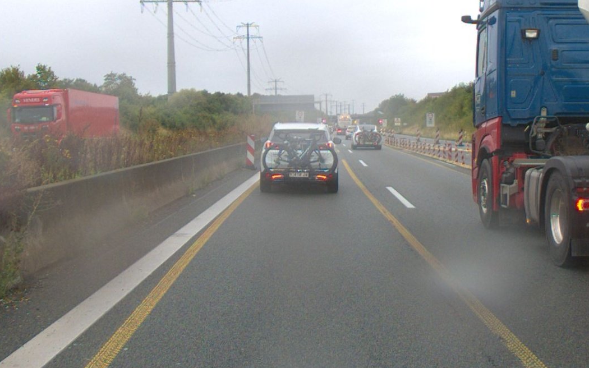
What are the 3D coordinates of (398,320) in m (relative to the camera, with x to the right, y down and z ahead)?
(0.83, 1.03, 7.27)

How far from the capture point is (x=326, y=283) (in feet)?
29.6

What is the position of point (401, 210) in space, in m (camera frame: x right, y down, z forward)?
(1.98, 0.47, 16.85)

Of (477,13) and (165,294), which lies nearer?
(165,294)

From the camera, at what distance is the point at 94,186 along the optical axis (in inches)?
476

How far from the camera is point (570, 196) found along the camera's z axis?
32.2 feet

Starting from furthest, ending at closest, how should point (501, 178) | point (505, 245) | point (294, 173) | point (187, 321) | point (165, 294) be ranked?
point (294, 173), point (501, 178), point (505, 245), point (165, 294), point (187, 321)

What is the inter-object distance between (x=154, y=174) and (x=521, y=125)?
6.88 metres

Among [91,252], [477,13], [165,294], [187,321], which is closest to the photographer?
[187,321]

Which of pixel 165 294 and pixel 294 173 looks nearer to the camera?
pixel 165 294

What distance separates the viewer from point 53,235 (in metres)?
10.2

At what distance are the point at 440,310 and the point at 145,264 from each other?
367cm

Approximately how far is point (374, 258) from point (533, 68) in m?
3.84

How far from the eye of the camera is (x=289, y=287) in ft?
28.8

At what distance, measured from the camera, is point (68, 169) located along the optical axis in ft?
41.7

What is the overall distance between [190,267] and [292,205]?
7948mm

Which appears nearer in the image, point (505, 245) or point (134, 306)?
point (134, 306)

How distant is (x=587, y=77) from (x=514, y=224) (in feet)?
7.25

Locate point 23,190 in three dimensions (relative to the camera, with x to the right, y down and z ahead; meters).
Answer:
(-2.83, 0.06, 9.56)

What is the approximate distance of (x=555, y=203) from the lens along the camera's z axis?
10.5m

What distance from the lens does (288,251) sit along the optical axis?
11.2 m

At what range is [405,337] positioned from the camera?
669cm

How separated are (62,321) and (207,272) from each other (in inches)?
99.4
